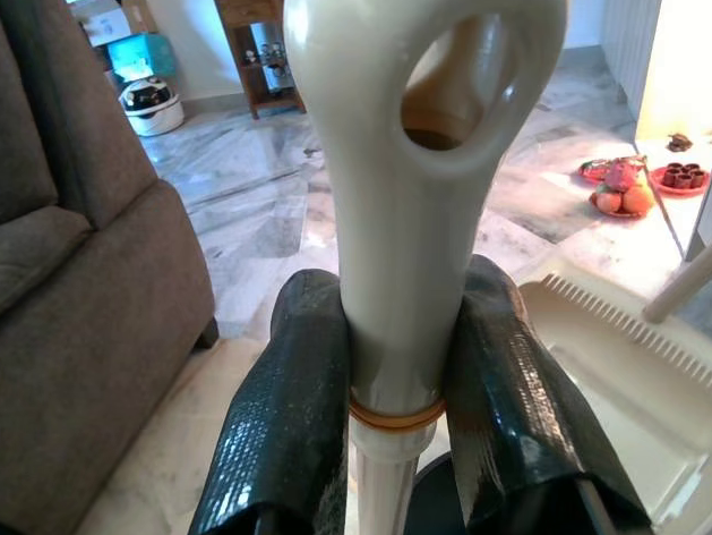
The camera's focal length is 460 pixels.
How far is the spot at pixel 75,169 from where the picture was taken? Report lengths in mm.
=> 805mm
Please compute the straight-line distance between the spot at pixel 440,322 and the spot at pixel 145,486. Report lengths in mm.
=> 1036mm
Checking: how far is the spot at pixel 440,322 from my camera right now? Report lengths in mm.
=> 77mm
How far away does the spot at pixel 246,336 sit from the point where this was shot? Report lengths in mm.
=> 1205mm
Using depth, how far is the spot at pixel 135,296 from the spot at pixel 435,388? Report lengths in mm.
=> 883mm
